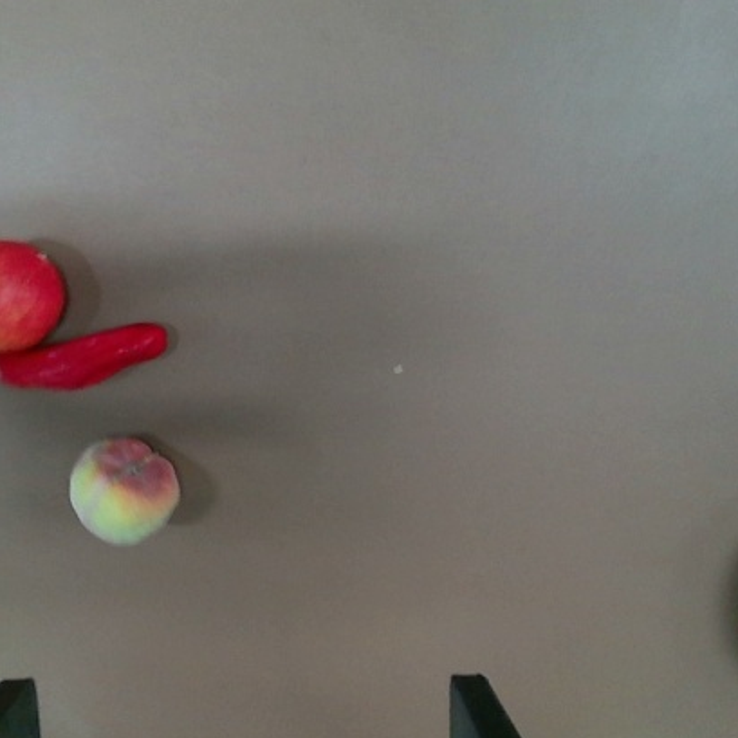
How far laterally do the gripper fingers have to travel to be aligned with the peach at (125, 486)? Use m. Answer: left by 0.108 m
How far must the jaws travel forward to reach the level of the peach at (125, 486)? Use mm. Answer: 351 mm
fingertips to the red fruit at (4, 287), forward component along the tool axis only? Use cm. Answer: 33.6 cm
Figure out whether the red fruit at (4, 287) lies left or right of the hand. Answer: left
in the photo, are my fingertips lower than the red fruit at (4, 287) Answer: yes
